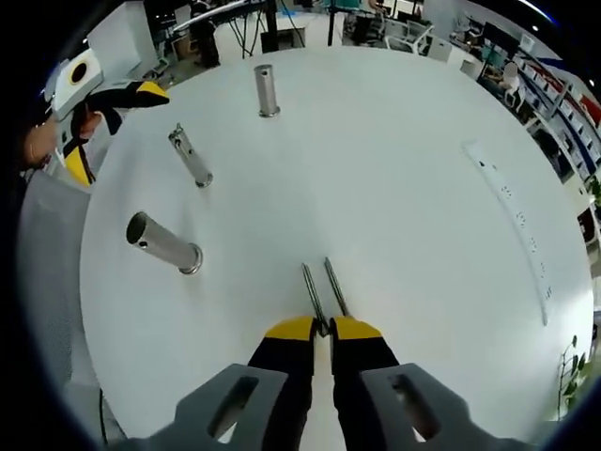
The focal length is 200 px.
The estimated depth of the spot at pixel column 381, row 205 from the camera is 16.0 centimetres.
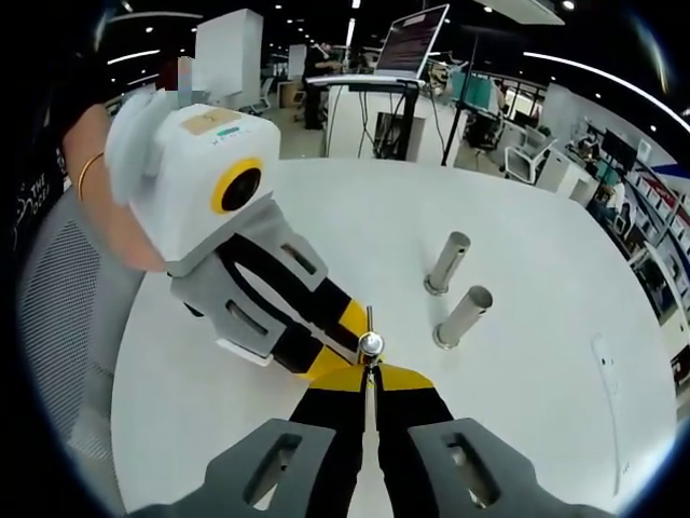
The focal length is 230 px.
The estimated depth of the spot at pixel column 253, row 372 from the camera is 14.8 centimetres.
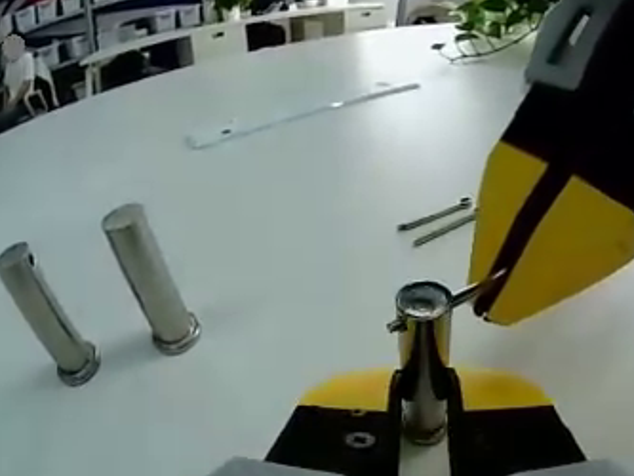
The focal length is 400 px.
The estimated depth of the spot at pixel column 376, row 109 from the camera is 41.7 centimetres.
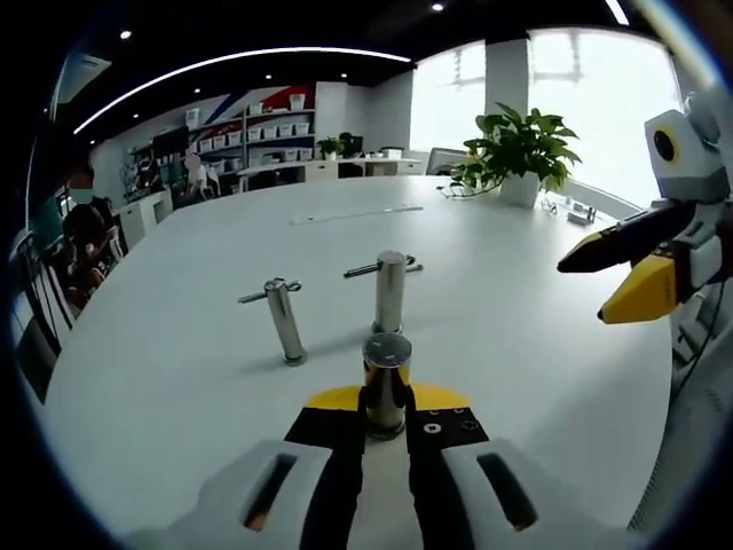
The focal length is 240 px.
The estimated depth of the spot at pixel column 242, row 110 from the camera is 360.9 centimetres.
